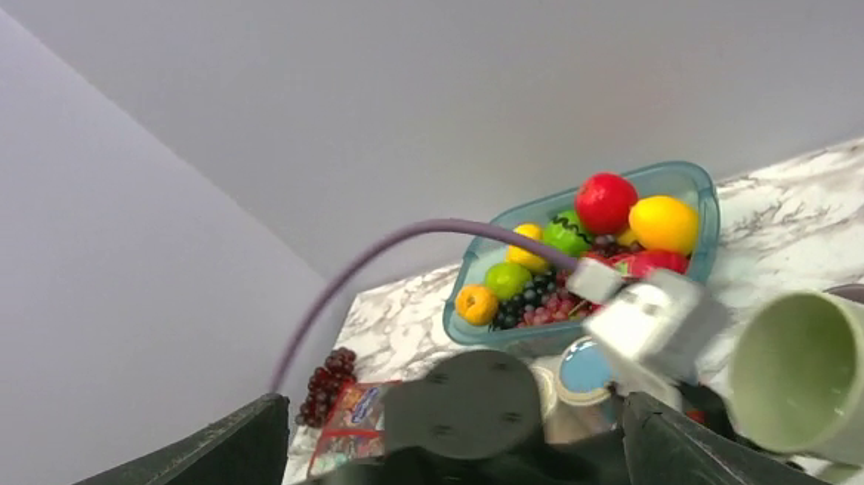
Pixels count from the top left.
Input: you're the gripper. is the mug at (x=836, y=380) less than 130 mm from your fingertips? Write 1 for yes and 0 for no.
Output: 0
